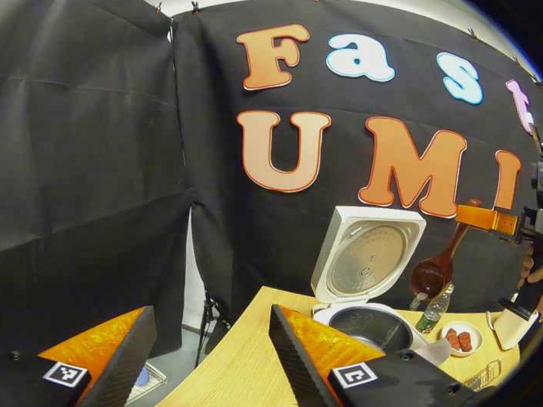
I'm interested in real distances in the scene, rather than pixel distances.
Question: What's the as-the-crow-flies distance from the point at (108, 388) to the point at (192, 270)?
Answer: 1133 mm

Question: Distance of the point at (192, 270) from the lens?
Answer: 1097 mm

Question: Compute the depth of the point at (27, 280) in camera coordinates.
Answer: 255 mm

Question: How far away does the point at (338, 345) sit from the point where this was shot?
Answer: 97 mm

